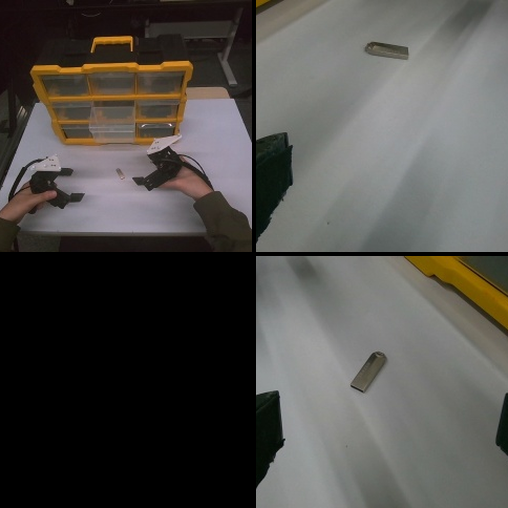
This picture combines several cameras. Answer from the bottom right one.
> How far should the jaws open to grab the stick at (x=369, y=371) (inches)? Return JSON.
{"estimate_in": 0.6}
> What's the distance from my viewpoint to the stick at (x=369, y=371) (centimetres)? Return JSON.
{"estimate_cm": 18.4}
